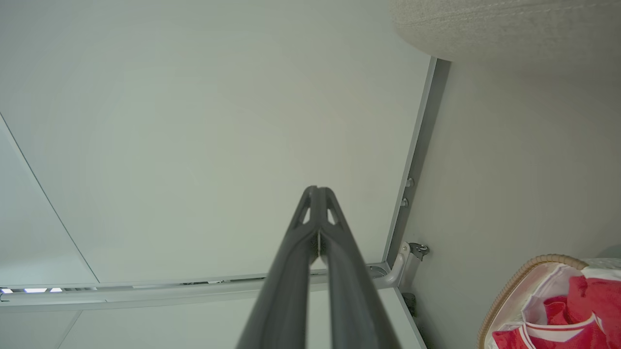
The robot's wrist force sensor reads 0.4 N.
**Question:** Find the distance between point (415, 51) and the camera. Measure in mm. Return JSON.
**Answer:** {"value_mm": 653}

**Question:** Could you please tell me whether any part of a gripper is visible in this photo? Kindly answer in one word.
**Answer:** Yes

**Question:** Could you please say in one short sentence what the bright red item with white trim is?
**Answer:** It is a piece of red fabric, which looks like clothing.

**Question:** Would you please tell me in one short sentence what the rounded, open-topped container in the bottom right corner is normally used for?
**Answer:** It is normally used for holding or storing items.

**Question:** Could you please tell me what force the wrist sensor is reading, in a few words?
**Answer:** 0.4 N

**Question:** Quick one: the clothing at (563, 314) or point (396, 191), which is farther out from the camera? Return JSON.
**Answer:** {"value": "point (396, 191)"}

